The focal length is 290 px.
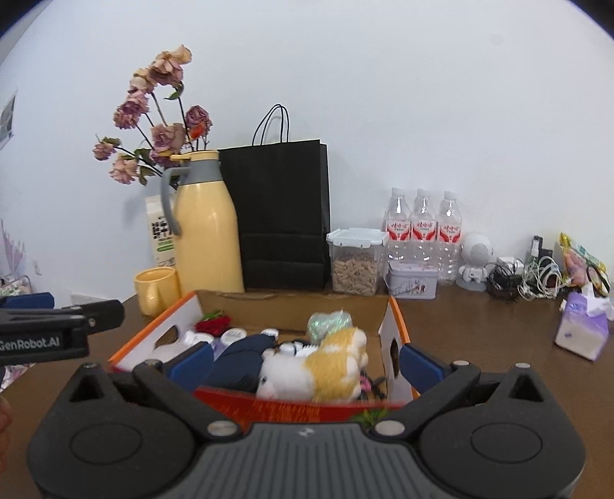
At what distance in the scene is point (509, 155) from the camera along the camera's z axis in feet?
1.785

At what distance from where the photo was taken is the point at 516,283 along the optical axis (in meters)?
0.566

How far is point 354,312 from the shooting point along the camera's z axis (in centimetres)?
43.9

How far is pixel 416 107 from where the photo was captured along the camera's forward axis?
56.3 cm

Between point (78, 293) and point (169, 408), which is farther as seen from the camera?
point (78, 293)

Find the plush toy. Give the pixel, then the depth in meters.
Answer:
(325, 364), 0.278 meters

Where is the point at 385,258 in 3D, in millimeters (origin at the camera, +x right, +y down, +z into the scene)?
(174, -43, 622)

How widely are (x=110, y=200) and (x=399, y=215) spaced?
0.959 meters

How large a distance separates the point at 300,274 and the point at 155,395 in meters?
0.576

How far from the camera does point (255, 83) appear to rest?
615mm

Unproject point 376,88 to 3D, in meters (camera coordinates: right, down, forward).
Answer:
(0.166, -0.457, 0.567)

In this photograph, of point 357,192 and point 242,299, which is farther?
point 357,192

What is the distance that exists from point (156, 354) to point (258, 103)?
2.084ft

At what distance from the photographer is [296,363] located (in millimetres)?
296

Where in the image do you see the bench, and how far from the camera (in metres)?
(479, 327), 0.455 metres

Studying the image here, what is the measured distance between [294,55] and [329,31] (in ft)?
0.376

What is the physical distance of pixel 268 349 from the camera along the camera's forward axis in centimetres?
35.1

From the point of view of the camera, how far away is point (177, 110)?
675mm

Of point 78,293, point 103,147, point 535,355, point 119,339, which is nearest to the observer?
point 535,355
